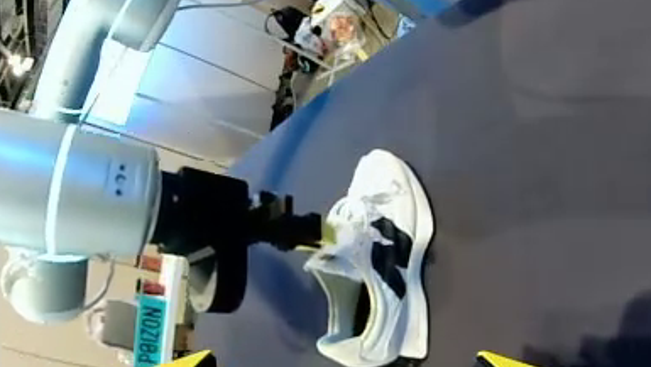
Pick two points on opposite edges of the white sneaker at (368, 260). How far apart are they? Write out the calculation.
Real size: about 13.3 cm
Edge pixels: (310, 257), (422, 263)
Size in pixels = sqrt((422 - 310)^2 + (263 - 257)^2) = 112 px
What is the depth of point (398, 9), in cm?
88.5
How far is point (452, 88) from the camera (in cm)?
46.8
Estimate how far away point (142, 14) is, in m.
0.46
